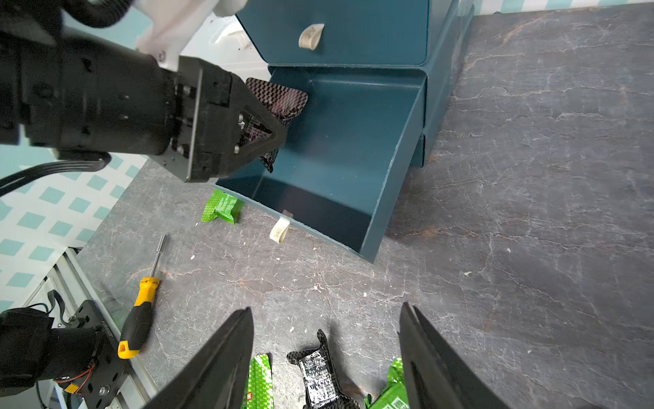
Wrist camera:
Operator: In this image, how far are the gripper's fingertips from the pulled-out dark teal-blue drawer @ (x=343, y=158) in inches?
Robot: I estimate 8 in.
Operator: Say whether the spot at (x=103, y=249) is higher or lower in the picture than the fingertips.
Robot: The spot at (x=103, y=249) is higher in the picture.
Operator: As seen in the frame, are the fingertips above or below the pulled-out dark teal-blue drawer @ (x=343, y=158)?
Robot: In the frame, the fingertips are below the pulled-out dark teal-blue drawer @ (x=343, y=158).
